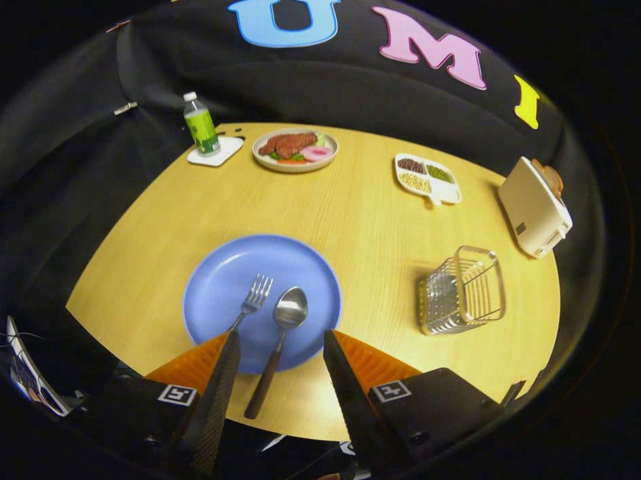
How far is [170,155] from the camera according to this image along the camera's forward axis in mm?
810

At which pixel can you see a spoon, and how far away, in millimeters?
[287, 312], 252 millimeters

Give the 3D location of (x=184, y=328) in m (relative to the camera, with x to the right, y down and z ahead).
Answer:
(-0.179, 0.139, 0.235)

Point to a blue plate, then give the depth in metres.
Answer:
[223, 293], 0.272 metres

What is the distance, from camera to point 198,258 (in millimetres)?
311

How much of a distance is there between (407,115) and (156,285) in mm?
804

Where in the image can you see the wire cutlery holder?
[463,291]

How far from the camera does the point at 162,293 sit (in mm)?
265

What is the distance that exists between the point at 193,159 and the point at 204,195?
0.190 meters

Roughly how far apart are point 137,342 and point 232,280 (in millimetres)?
196

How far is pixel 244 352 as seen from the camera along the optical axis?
217 mm

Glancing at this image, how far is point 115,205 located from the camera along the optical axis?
0.623 metres

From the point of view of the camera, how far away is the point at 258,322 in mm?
249

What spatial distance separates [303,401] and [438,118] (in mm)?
834

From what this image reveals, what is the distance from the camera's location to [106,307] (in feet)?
0.768

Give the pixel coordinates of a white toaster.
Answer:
(535, 207)

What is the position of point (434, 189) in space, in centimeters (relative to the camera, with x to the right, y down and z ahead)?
(24.4, -12.1, 41.2)

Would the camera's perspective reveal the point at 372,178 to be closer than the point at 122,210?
Yes

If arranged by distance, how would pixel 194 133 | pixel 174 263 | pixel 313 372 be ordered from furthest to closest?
pixel 194 133 > pixel 174 263 > pixel 313 372

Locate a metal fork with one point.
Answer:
(252,302)

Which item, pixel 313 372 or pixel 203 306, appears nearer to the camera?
pixel 313 372

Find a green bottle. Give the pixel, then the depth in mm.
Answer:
(202, 125), 418 mm

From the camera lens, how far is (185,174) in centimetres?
46.3
